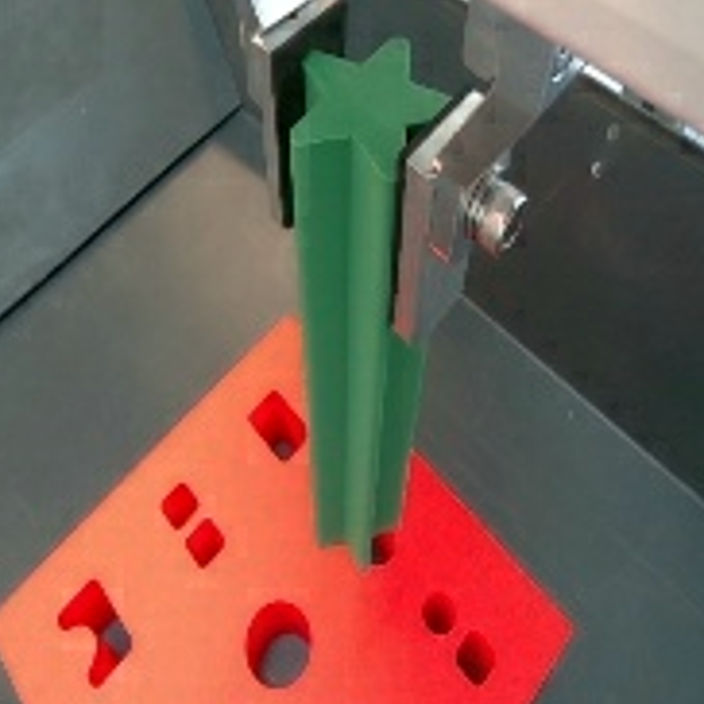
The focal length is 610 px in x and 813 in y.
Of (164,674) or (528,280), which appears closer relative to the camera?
(164,674)

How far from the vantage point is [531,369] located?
1.490 feet

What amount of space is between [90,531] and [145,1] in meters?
0.358

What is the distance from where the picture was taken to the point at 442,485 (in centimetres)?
36.1

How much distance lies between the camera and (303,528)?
0.350 metres

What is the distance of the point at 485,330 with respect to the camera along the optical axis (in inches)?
18.49

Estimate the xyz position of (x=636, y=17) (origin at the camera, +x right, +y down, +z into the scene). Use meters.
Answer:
(0.033, -0.029, 0.071)

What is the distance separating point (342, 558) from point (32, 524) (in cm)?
22.1

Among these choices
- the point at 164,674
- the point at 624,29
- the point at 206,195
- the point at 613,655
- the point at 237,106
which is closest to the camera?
the point at 624,29

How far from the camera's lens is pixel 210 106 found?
565 mm

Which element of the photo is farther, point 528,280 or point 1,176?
point 1,176

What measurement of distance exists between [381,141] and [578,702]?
0.322m

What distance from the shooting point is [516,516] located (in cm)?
40.5

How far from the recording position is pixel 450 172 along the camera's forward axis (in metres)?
0.114

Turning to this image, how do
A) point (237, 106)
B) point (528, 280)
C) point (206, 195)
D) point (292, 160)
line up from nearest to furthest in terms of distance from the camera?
point (292, 160) < point (528, 280) < point (206, 195) < point (237, 106)

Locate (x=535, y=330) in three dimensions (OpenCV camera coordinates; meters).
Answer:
(0.134, -0.012, 0.448)

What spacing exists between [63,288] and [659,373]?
1.469 ft

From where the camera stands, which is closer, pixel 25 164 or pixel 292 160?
pixel 292 160

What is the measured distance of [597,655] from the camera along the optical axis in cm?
36.7

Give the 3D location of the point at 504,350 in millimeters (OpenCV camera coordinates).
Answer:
(115, -1, 462)

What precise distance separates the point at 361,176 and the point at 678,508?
1.203ft

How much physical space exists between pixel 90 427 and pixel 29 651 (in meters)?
0.141

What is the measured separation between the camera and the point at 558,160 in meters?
0.368
